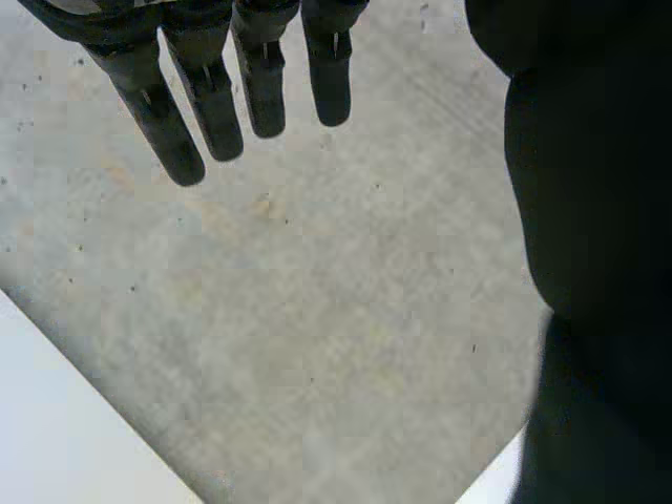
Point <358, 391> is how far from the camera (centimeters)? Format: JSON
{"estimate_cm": 50.2}
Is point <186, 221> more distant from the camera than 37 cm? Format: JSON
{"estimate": true}
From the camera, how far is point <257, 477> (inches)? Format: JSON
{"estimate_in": 19.9}
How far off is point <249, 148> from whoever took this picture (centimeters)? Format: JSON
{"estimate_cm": 53.6}
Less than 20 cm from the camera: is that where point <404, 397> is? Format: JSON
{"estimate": false}
